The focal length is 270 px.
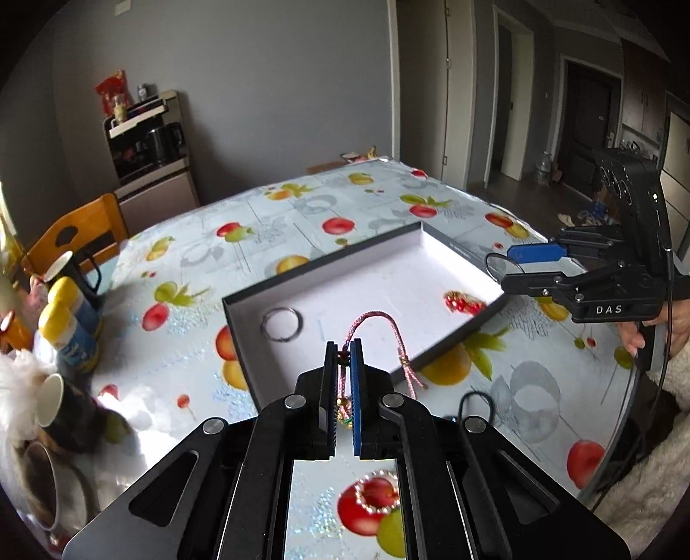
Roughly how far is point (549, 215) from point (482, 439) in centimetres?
278.9

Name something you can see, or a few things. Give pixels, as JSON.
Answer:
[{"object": "pearl bracelet", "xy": [380, 491]}, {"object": "thin metal ring", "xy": [283, 321]}]

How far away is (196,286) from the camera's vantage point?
35.7cm

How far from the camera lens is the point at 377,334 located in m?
0.28

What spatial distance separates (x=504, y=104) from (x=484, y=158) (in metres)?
1.02

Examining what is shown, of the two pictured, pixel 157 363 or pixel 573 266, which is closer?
pixel 157 363

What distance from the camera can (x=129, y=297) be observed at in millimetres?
347

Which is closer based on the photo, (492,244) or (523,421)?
(523,421)

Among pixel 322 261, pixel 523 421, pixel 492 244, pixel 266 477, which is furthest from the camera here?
pixel 492 244

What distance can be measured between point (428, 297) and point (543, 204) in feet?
9.20

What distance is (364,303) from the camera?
310 mm

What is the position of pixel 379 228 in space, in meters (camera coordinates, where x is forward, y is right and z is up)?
(0.438, 0.057, 0.096)

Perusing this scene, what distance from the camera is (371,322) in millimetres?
289

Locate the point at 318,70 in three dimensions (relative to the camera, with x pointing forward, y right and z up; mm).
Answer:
(1109, -150, 1192)

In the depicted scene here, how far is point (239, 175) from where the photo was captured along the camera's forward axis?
1.29 meters

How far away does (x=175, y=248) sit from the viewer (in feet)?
1.45

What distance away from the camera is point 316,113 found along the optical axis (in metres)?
1.28

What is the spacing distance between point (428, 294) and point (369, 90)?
1572mm
